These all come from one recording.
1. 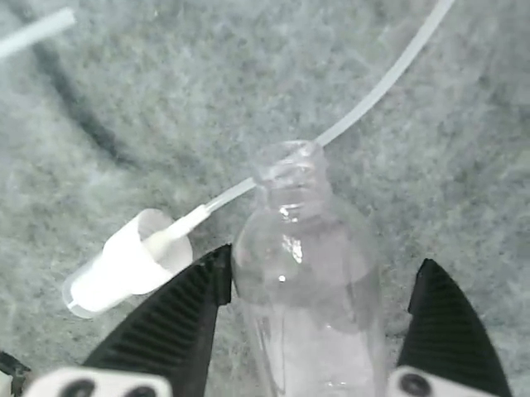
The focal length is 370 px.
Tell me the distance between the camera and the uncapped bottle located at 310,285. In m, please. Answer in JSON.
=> {"estimate_m": 0.116}
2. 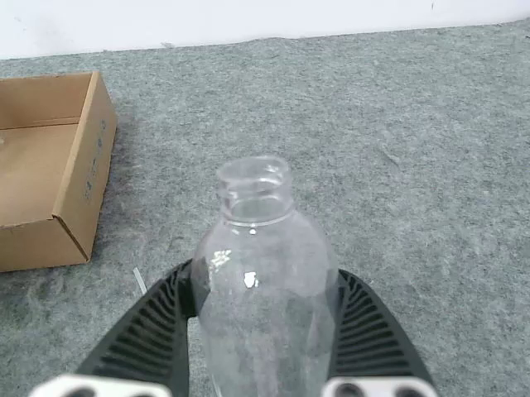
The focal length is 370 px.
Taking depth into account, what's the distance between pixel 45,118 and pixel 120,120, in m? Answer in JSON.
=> {"estimate_m": 0.064}
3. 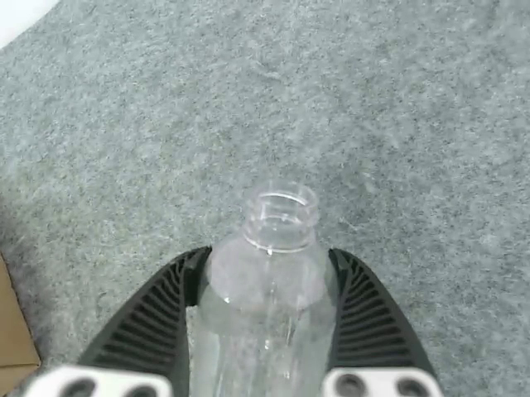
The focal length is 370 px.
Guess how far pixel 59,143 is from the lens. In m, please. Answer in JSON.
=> {"estimate_m": 0.320}
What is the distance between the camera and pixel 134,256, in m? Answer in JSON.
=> {"estimate_m": 0.259}
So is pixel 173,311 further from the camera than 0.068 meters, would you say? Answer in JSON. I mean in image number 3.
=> {"estimate": true}
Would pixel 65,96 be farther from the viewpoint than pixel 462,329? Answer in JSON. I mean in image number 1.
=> {"estimate": true}
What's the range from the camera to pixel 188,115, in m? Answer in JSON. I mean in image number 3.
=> {"estimate_m": 0.298}
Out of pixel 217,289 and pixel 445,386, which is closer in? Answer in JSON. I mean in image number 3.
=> {"estimate": "pixel 217,289"}
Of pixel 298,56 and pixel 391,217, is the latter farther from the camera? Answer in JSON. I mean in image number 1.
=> {"estimate": true}
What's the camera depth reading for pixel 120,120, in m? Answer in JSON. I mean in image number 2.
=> {"estimate_m": 0.367}
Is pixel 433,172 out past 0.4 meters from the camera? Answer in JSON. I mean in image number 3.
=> {"estimate": false}
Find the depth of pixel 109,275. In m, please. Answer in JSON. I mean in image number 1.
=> {"estimate_m": 0.123}
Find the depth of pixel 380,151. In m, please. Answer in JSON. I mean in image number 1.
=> {"estimate_m": 0.120}
